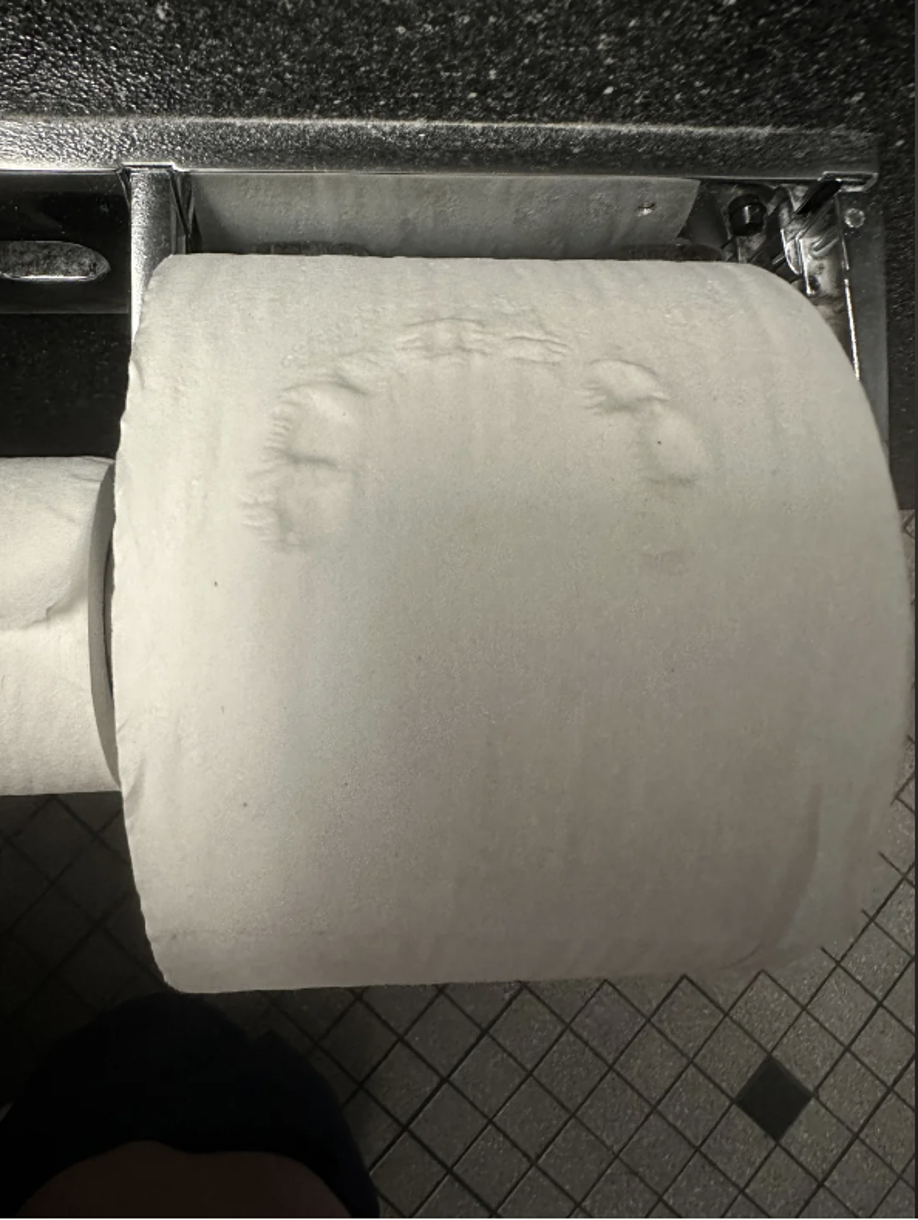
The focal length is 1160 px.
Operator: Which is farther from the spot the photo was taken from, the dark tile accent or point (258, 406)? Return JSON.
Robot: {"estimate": "dark tile accent"}
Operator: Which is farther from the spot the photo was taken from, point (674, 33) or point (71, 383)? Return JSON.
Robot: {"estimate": "point (71, 383)"}
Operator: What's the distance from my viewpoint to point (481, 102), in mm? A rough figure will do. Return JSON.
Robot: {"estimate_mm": 486}
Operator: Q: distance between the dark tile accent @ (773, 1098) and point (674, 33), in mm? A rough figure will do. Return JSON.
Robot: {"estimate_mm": 780}
